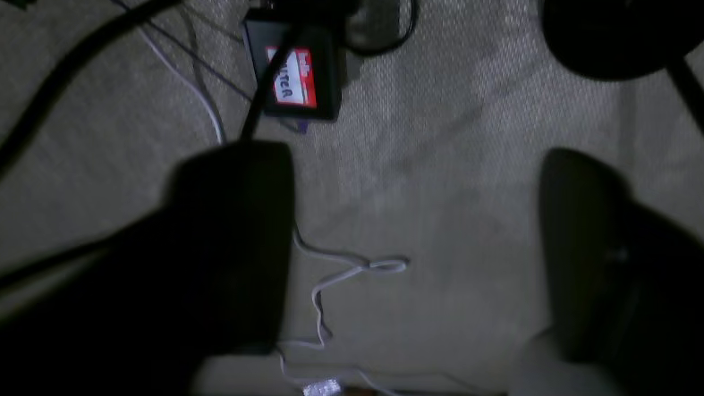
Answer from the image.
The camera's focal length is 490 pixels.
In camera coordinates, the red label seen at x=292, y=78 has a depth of 638 millimetres.
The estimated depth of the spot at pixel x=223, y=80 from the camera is 731 millimetres.
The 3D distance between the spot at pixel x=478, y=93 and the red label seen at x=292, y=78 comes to 257 millimetres.
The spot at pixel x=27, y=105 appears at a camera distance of 799 millimetres.
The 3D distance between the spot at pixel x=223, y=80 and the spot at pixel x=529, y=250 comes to 616 millimetres.
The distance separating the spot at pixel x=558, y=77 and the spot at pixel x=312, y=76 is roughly 332 millimetres.
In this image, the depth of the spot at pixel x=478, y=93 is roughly 690 millimetres.
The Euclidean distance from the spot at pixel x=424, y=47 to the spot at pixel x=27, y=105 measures 597 millimetres.
